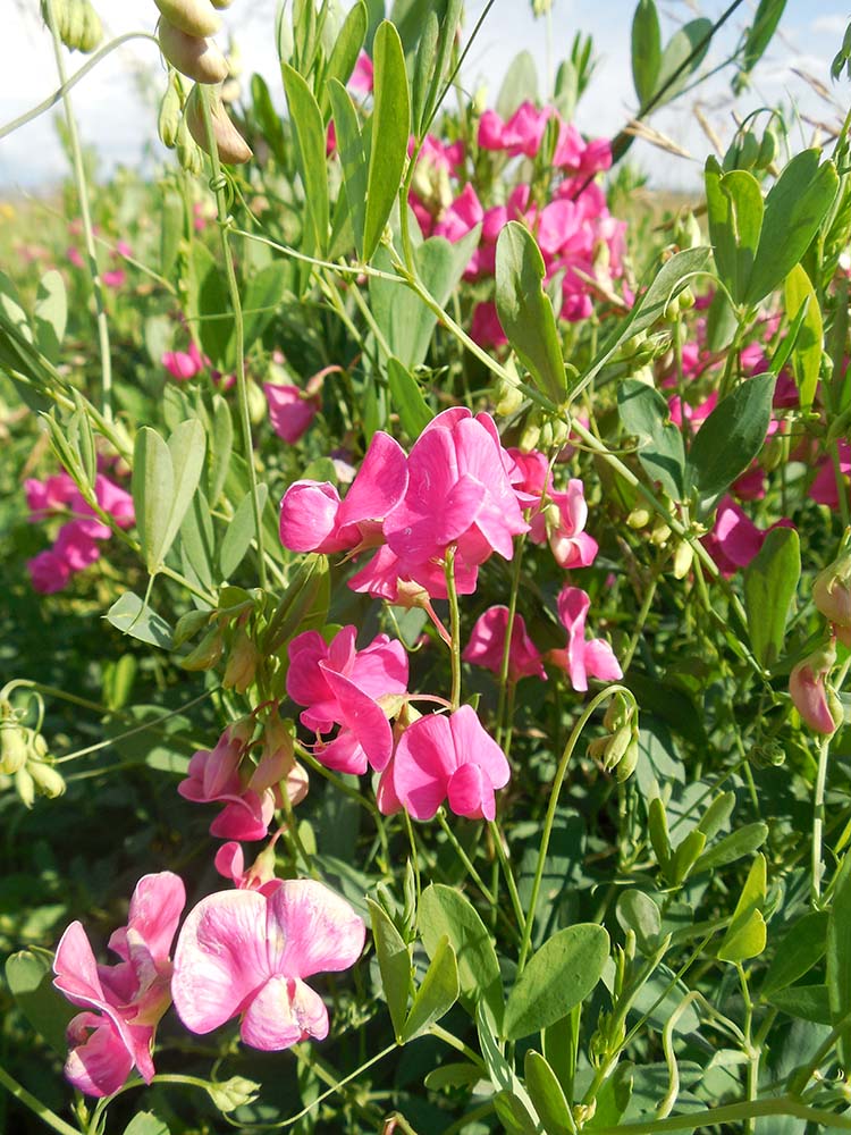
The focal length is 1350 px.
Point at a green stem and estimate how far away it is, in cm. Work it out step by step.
Position in the image: (239, 327)
Endpoints: (205, 89), (263, 586)
Span in pixels = √((263 − 205)² + (586 − 89)²) = 500 px
Real span ≈ 7.3 cm
Depth = focal length × real span / span in pixels = 1350 × 7.3 / 500 = 19.7 cm
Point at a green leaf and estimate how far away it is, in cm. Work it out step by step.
Position in the image: (386, 133)
Endpoints: (370, 258), (393, 26)
Span in pixels = √((393 − 370)² + (258 − 26)²) = 233 px
Real span ≈ 3.2 cm
Depth = focal length × real span / span in pixels = 1350 × 3.2 / 233 = 18.5 cm
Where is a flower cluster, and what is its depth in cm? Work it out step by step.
Position in the image: (75, 529)
Endpoints: (38, 590), (102, 473)
Span in pixels = √((102 − 38)² + (590 − 473)²) = 133 px
Real span ≈ 3.8 cm
Depth = focal length × real span / span in pixels = 1350 × 3.8 / 133 = 38.6 cm
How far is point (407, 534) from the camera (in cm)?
18.4
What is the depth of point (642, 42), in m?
0.322
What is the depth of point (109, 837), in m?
0.372
